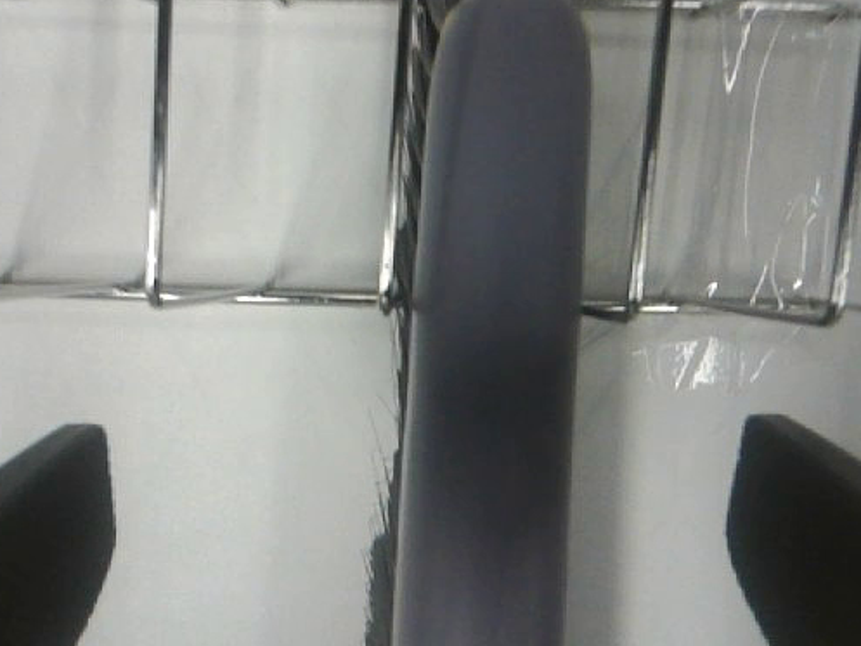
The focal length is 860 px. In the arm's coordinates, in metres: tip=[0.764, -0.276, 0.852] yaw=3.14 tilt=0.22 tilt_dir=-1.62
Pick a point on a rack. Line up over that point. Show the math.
Rack: pixel (160, 113)
Going straight down, the gripper lands at: (415, 431)
Error right in the image ≈ -0.068 m
Error up in the image ≈ 0.052 m
Image right, in the arm's axes = (cos(yaw), sin(yaw)) = (cos(3.14), sin(3.14)) = (-1.000, 0.002)
Image up, in the arm's axes = (-sin(yaw), cos(yaw)) = (-0.002, -1.000)
Move = error right × image right + error up × image up = -0.068 × (-1.000, 0.002) + 0.052 × (-0.002, -1.000) = (0.068, -0.052) m
New position = tip + move = (0.764, -0.276) + (0.068, -0.052) = (0.832, -0.328) m
Distance to move = √(0.068² + (-0.052)²) = 0.086 m
Lined up before moving (within 0.02 m)? 0.086 ≥ 0.02, so no
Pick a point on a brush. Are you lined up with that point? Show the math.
Brush: pixel (487, 305)
Going straight down, the gripper lands at: (415, 431)
Error right in the image ≈ 0.012 m
Error up in the image ≈ 0.020 m
Image right, in the arm's axes = (cos(yaw), sin(yaw)) = (cos(3.14), sin(3.14)) = (-1.000, 0.002)
Image up, in the arm's axes = (-sin(yaw), cos(yaw)) = (-0.002, -1.000)
Move = error right × image right + error up × image up = 0.012 × (-1.000, 0.002) + 0.020 × (-0.002, -1.000) = (-0.012, -0.020) m
New position = tip + move = (0.764, -0.276) + (-0.012, -0.020) = (0.752, -0.296) m
Distance to move = √((-0.012)² + (-0.020)²) = 0.023 m
Lined up (within 0.02 m)? 0.023 ≥ 0.02, so no
